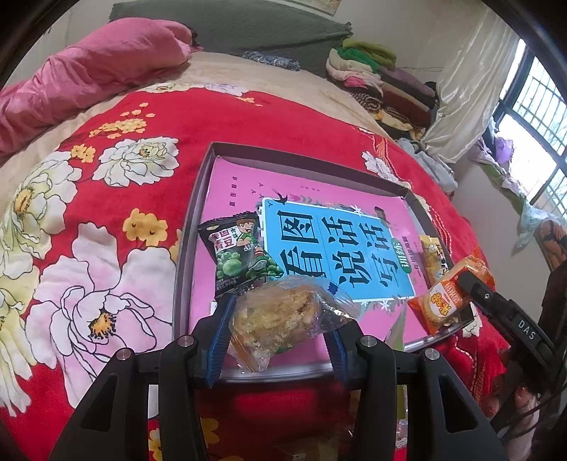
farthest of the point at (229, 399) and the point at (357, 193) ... the point at (357, 193)
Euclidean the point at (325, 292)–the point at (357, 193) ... 9.1 inches
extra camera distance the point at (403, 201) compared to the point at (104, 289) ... 6.8 inches
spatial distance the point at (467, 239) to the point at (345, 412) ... 16.4 inches
